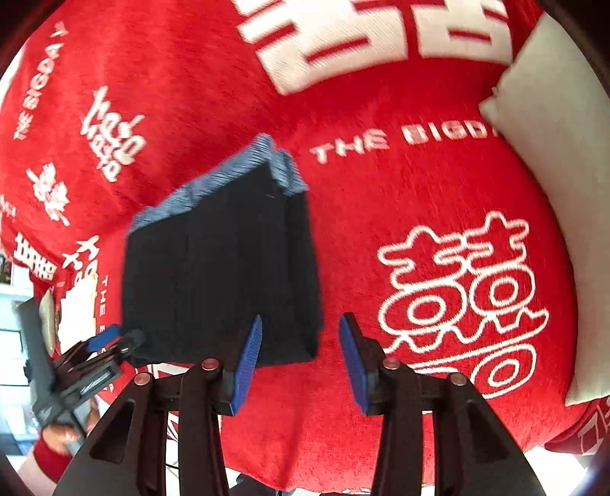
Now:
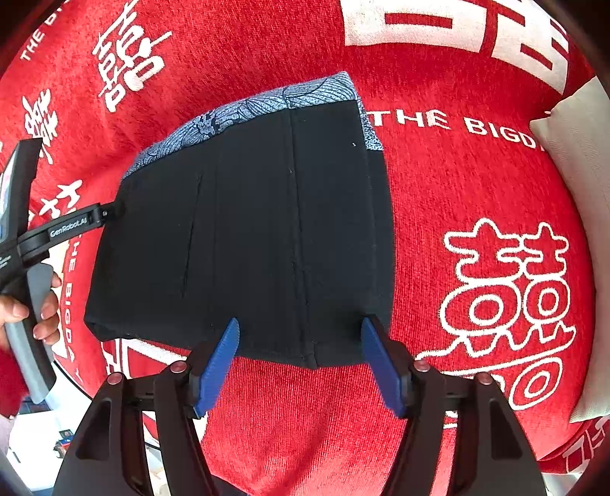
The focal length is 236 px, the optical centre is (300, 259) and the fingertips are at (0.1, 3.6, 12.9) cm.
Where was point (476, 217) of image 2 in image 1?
[411, 227]
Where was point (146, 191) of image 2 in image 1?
[151, 246]
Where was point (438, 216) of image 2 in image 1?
[373, 235]
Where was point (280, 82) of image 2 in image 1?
[241, 138]
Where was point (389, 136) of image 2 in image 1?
[331, 170]
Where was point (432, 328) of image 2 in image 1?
[373, 331]
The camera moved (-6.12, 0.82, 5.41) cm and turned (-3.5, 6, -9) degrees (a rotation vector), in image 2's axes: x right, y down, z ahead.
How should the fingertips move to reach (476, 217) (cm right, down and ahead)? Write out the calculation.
Same point in image 1: (411, 227)
Lens distortion: too large to triangulate
Depth ≈ 15.3 cm
Right of the camera ≈ 14.7 cm
Down from the camera ≈ -3.6 cm
Offset = (right, down, depth) - fingertips = (14.7, -3.6, 15.3) - (0.1, 3.6, 12.9) = (14.6, -7.2, 2.4) cm
Between the fingers? no
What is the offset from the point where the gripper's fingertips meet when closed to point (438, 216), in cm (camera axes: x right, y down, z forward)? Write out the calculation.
Same point in image 1: (373, 235)
Lens distortion: too large to triangulate
Depth ≈ 16.3 cm
Right of the camera ≈ 11.1 cm
Down from the camera ≈ -3.4 cm
Offset = (right, down, depth) - fingertips = (11.1, -3.4, 16.3) - (0.1, 3.6, 12.9) = (11.0, -7.0, 3.4) cm
Between the fingers? no
